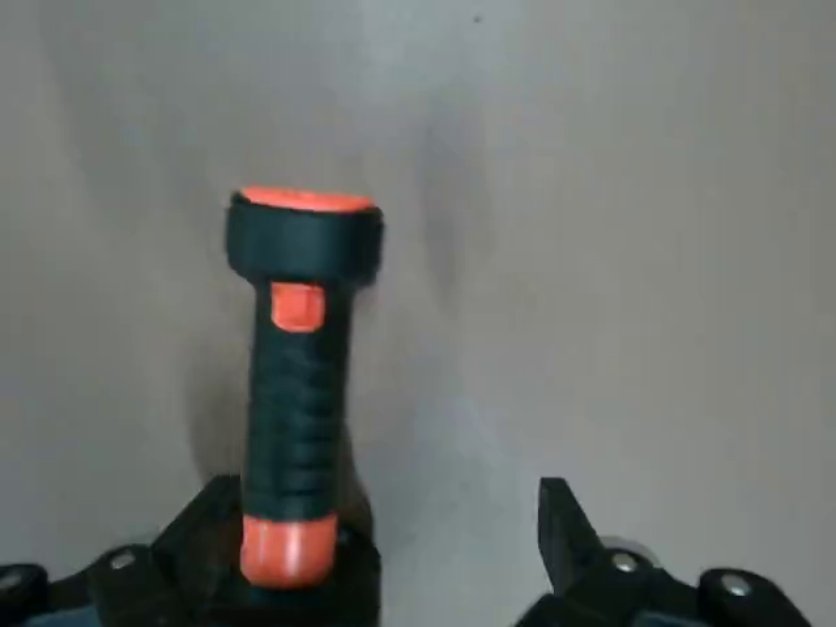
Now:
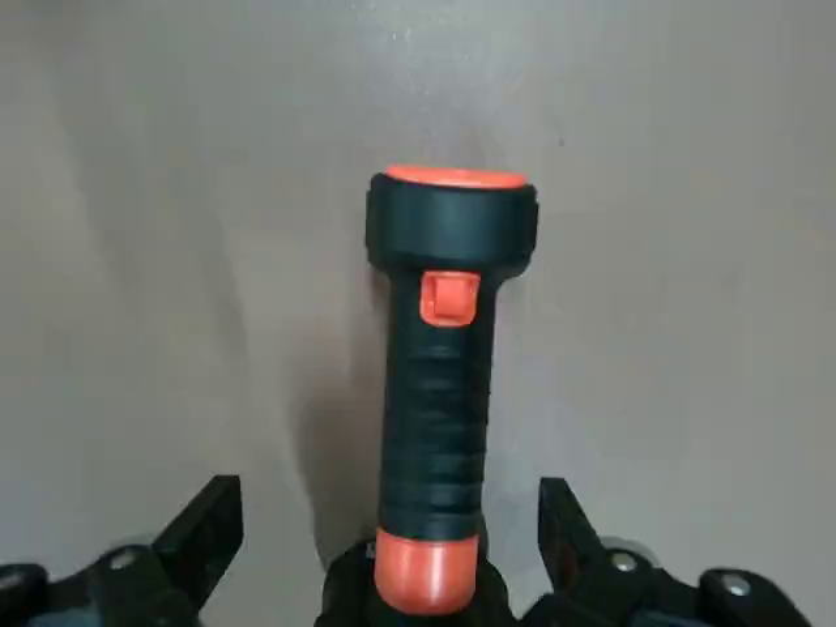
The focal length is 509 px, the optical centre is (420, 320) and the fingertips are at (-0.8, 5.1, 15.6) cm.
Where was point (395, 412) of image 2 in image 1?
[255, 404]
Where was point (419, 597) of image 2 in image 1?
[276, 573]
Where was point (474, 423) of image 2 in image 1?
[325, 417]
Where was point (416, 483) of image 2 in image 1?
[270, 469]
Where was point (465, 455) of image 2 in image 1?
[317, 444]
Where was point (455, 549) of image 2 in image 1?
[310, 529]
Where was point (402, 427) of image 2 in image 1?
[259, 418]
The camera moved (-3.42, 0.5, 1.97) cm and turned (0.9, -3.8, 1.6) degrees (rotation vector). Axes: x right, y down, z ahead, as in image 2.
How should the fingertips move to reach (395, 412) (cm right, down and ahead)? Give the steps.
Same point in image 1: (255, 404)
Lens distortion: small
Corrected for the turn = (255, 404) rotated by (-0.9, 3.8, -1.6) degrees = (294, 415)
Shift in x = 294 - 395 = -101 px
Pixels from centre = 294 - 420 = -126 px
Depth = (focal length * move right - pixels from centre * move ahead) / shift = (509 * (-3.42) - (-126) * 1.97) / (-101) = (-1740.78 - (-248.22)) / (-101) = -1492.56 / (-101) = 14.8 cm
Right of the camera = (x - centre x) * depth / focal length = (395 - 420) * 14.8 / 509 = -0.7 cm
Down from the camera = (y - centre y) * depth / focal length = (412 - 320) * 14.8 / 509 = 2.7 cm
Offset = (right, down, depth) - fingertips = (-0.7, 2.7, 14.8) - (-0.8, 5.1, 15.6) = (0.1, -2.4, -0.8) cm
Between the fingers? no
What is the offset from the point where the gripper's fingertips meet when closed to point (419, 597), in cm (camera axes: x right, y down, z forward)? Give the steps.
Same point in image 1: (276, 573)
Lens distortion: small
Corrected for the turn = (276, 573) rotated by (-0.9, 3.8, -1.6) degrees = (318, 582)
Shift in x = 318 - 419 = -101 px
Pixels from centre = 318 - 420 = -102 px
Depth = (focal length * move right - pixels from centre * move ahead) / shift = (509 * (-3.42) - (-102) * 1.97) / (-101) = (-1740.78 - (-200.94)) / (-101) = -1539.84 / (-101) = 15.2 cm
Right of the camera = (x - centre x) * depth / focal length = (419 - 420) * 15.2 / 509 = 0.0 cm
Down from the camera = (y - centre y) * depth / focal length = (597 - 320) * 15.2 / 509 = 8.3 cm
Offset = (right, down, depth) - fingertips = (0.0, 8.3, 15.2) - (-0.8, 5.1, 15.6) = (0.8, 3.2, -0.4) cm
Between the fingers? no
